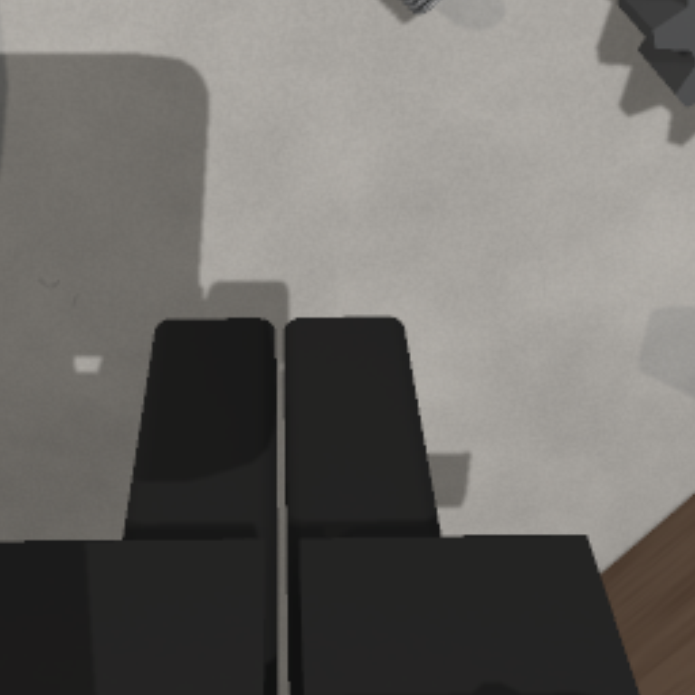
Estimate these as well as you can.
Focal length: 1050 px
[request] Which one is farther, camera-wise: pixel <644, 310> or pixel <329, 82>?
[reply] pixel <644, 310>
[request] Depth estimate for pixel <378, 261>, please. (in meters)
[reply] 0.20
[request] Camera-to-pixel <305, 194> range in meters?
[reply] 0.19
